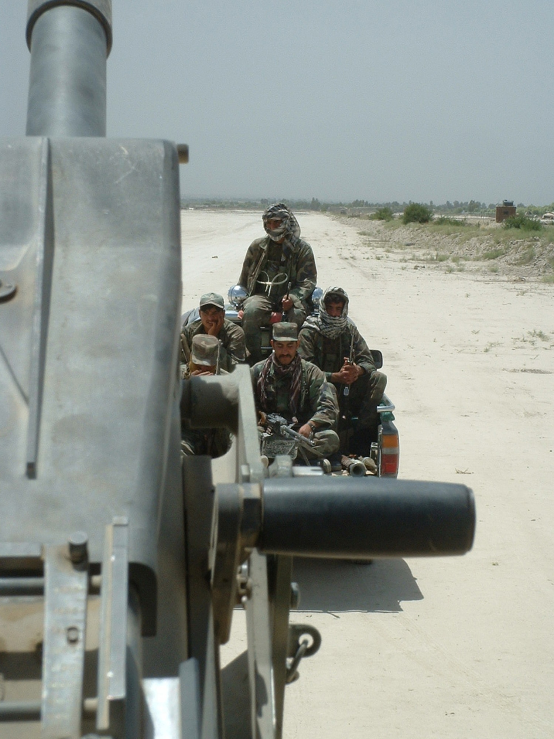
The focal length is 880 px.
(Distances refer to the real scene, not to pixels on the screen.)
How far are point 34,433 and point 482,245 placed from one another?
45.1 meters

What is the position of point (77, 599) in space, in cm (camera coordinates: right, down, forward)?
(-29, 33, 128)

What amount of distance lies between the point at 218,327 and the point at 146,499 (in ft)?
22.1

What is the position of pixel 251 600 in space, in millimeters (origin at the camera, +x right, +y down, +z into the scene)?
(-67, 600, 2287)

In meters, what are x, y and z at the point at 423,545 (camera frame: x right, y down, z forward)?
(0.23, 0.28, 1.38)

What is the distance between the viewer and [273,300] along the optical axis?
31.8 ft

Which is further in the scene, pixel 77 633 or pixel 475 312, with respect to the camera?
pixel 475 312

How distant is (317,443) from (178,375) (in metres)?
4.73

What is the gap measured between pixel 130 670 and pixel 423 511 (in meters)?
0.50

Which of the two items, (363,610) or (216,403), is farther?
(363,610)

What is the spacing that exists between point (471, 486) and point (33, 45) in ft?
22.4

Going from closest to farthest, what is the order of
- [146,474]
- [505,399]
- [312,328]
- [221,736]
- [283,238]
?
[146,474]
[221,736]
[312,328]
[283,238]
[505,399]

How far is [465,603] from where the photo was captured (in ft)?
20.4

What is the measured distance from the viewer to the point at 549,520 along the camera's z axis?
25.7 ft

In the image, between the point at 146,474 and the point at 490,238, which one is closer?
the point at 146,474

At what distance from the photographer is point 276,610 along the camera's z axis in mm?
2500

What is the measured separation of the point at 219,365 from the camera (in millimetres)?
7934

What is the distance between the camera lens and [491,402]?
482 inches

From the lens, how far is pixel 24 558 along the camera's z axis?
1313mm

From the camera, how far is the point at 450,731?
182 inches

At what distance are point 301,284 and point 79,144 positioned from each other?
8.05m

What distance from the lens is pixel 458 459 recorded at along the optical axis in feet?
31.1

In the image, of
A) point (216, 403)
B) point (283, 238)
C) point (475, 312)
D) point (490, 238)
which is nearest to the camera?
point (216, 403)
